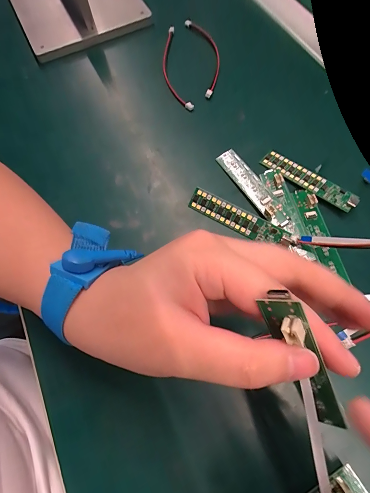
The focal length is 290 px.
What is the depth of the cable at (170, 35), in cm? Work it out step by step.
Endpoints: (169, 27), (191, 111)
True size ≈ 9.2 cm
Size in pixels = √((191 − 169)² + (111 − 27)²) = 87 px
Distance from the camera = focal length × true size ÷ size in pixels = 290 × 9.2 ÷ 87 = 30.7 cm
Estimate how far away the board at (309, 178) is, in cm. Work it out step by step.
Endpoints: (265, 155), (356, 207)
True size ≈ 8.6 cm
Size in pixels = √((356 − 265)² + (207 − 155)²) = 105 px
Distance from the camera = focal length × true size ÷ size in pixels = 290 × 8.6 ÷ 105 = 23.8 cm
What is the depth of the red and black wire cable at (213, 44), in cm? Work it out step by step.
Endpoints: (188, 19), (210, 99)
True size ≈ 8.9 cm
Size in pixels = √((210 − 188)² + (99 − 19)²) = 83 px
Distance from the camera = focal length × true size ÷ size in pixels = 290 × 8.9 ÷ 83 = 31.1 cm
